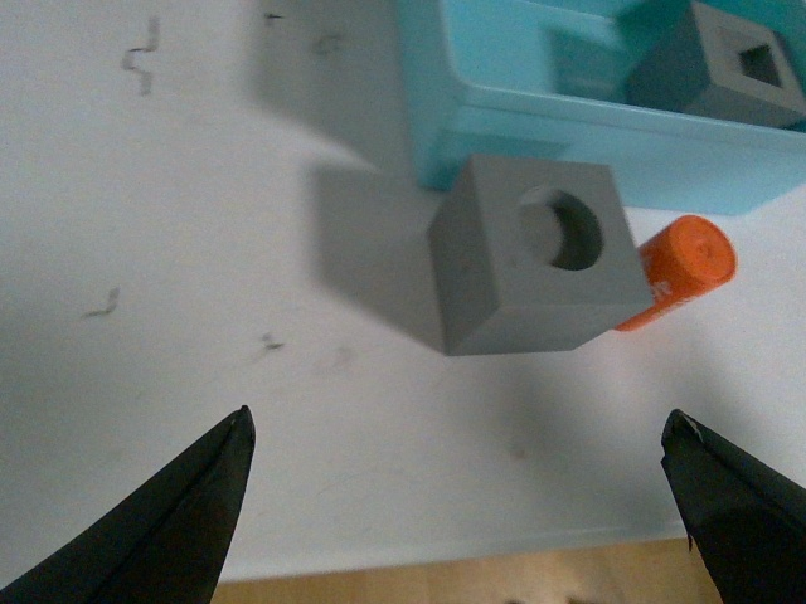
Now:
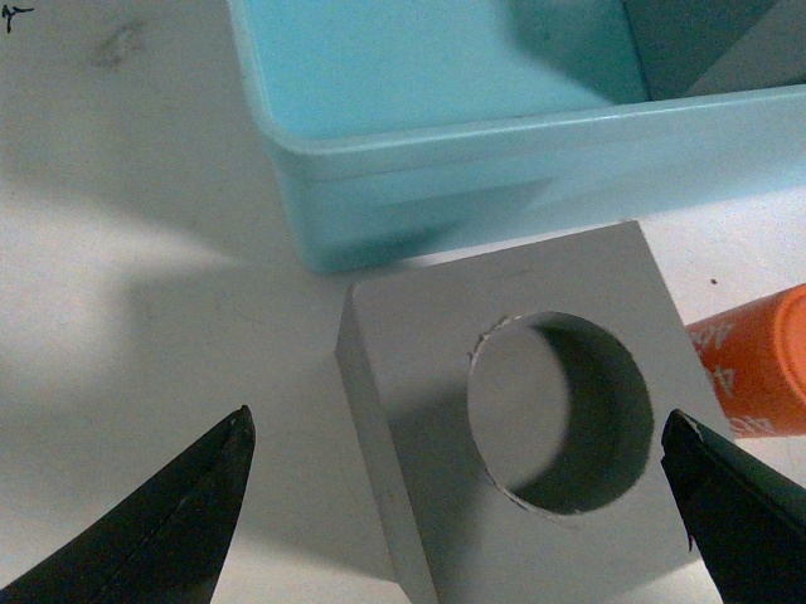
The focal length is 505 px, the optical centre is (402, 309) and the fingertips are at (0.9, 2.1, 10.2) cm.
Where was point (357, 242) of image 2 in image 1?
[458, 161]
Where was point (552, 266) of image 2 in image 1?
[564, 172]
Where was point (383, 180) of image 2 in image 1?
[490, 115]
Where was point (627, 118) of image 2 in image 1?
[619, 110]
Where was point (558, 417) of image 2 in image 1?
[558, 246]
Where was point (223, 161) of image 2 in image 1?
[377, 115]
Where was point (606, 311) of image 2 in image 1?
[587, 196]
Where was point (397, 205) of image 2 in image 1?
[490, 137]
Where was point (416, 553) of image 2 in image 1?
[479, 292]
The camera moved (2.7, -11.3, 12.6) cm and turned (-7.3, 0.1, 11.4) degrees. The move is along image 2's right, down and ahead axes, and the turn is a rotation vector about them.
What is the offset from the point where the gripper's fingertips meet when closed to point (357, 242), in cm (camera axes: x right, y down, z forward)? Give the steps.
In image 1: (458, 161)
Lens distortion: small
Corrected for the turn = (458, 161) rotated by (7.3, -0.1, -11.4) degrees = (421, 80)
Parallax in y = 80 - 242 = -162 px
Pixels from centre = 80 - 309 = -229 px
Depth = (focal length × move down - pixels from centre × move ahead) / parallax = (505 × (-11.3) - (-229) × 12.6) / (-162) = (-5706.5 - (-2885.4)) / (-162) = -2821.1 / (-162) = 17.4 cm
Right of the camera = (x - centre x) × depth / focal length = (357 - 402) × 17.4 / 505 = -1.6 cm
Down from the camera = (y - centre y) × depth / focal length = (242 - 309) × 17.4 / 505 = -2.3 cm
From the fingertips = (right, down, depth) - fingertips = (-1.6, -2.3, 17.4) - (0.9, 2.1, 10.2) = (-2.5, -4.4, 7.2) cm
Between the fingers? no
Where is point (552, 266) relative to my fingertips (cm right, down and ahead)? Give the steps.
In image 1: (564, 172)
Lens distortion: small
Corrected for the turn = (564, 172) rotated by (7.3, -0.1, -11.4) degrees = (533, 69)
Parallax in y = 69 - 266 = -197 px
Pixels from centre = 69 - 309 = -240 px
Depth = (focal length × move down - pixels from centre × move ahead) / parallax = (505 × (-11.3) - (-240) × 12.6) / (-197) = (-5706.5 - (-3024)) / (-197) = -2682.5 / (-197) = 13.6 cm
Right of the camera = (x - centre x) × depth / focal length = (552 - 402) × 13.6 / 505 = 4.0 cm
Down from the camera = (y - centre y) × depth / focal length = (266 - 309) × 13.6 / 505 = -1.2 cm
From the fingertips = (right, down, depth) - fingertips = (4.0, -1.2, 13.6) - (0.9, 2.1, 10.2) = (3.1, -3.3, 3.4) cm
Between the fingers? no
